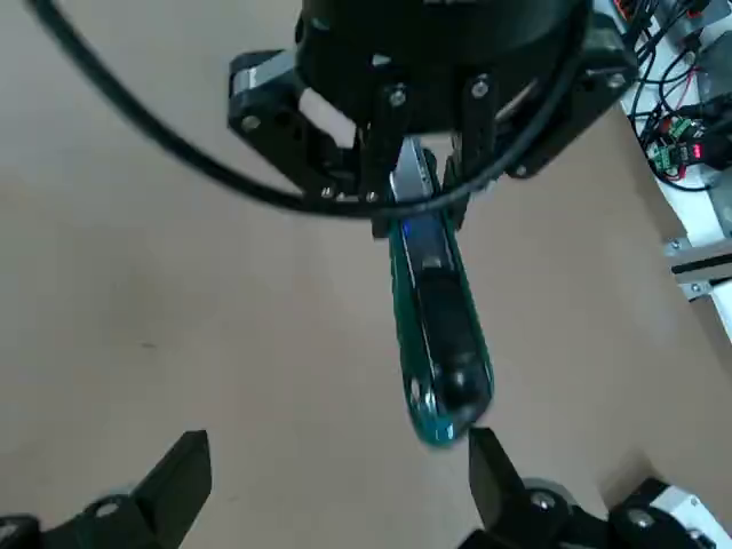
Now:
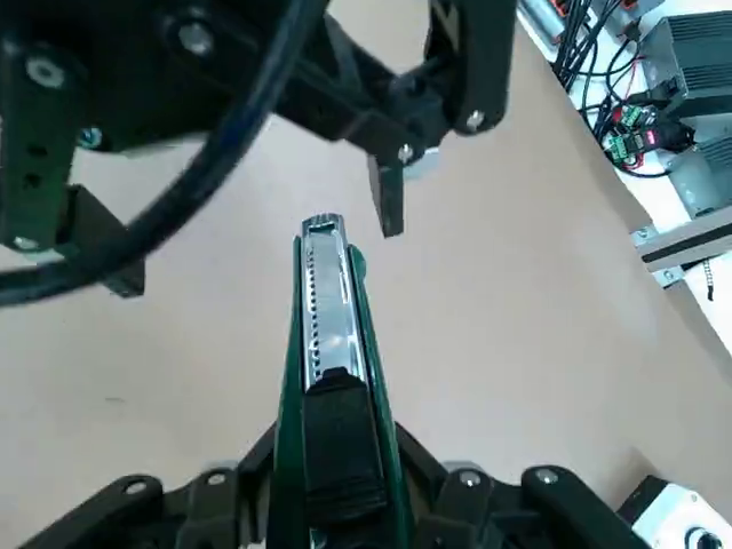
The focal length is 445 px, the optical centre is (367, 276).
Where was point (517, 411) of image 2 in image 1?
[532, 401]
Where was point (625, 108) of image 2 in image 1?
[674, 118]
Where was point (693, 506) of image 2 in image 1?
[693, 509]
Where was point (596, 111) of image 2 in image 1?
[645, 119]
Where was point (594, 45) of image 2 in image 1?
[652, 53]
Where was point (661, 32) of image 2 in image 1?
[722, 46]
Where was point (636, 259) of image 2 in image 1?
[665, 269]
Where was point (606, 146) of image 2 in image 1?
[650, 155]
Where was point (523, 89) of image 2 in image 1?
hidden
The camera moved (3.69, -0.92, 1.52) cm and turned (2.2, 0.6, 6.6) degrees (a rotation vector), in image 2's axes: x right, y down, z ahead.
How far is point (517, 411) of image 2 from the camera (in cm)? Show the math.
In image 1: (532, 401)
Lens distortion: small
Corrected for the turn = (532, 401) rotated by (-2.2, -0.6, -6.6) degrees = (543, 399)
Disparity in x = 543 - 517 = 26 px
Pixels from centre = 543 - 367 = 176 px
Depth = (focal length · move right - pixels from centre · move ahead) / disparity = (445 · 3.69 - 176 · 1.52) / 26 = (1642.05 - 267.52) / 26 = 1374.53 / 26 = 52.9 cm
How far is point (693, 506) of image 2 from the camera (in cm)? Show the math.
In image 1: (693, 509)
Lens distortion: small
Corrected for the turn = (693, 509) rotated by (-2.2, -0.6, -6.6) degrees = (718, 490)
Disparity in x = 718 - 693 = 25 px
Pixels from centre = 718 - 367 = 351 px
Depth = (focal length · move right - pixels from centre · move ahead) / disparity = (445 · 3.69 - 351 · 1.52) / 25 = (1642.05 - 533.52) / 25 = 1108.53 / 25 = 44.3 cm
